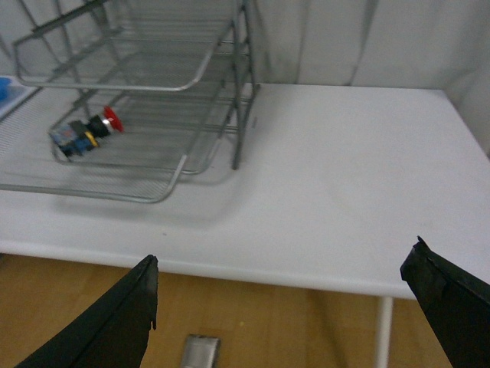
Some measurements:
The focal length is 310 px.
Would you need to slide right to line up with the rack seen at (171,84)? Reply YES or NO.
NO.

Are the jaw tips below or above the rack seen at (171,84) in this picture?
Below.

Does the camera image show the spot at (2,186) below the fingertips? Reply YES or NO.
NO.

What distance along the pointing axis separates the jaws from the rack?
29.3 centimetres.

